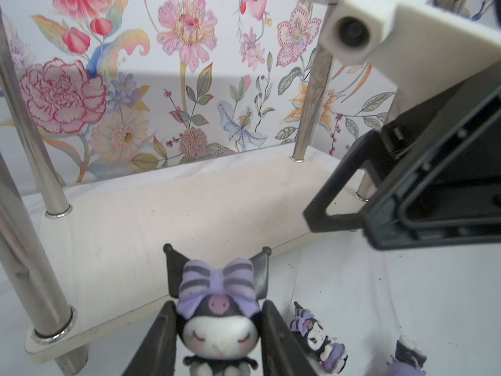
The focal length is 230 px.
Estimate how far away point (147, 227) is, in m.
0.29
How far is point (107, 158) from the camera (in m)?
0.53
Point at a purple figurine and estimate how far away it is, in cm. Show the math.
Location: (217, 308)
Edge pixels: (179, 317), (258, 322)
Size in pixels = sqrt((258 - 179)^2 + (322 - 317)^2) = 79 px
Physical size: about 2.9 cm
Depth = focal length * physical size / size in pixels = 230 * 2.9 / 79 = 8.4 cm
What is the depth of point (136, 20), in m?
0.46
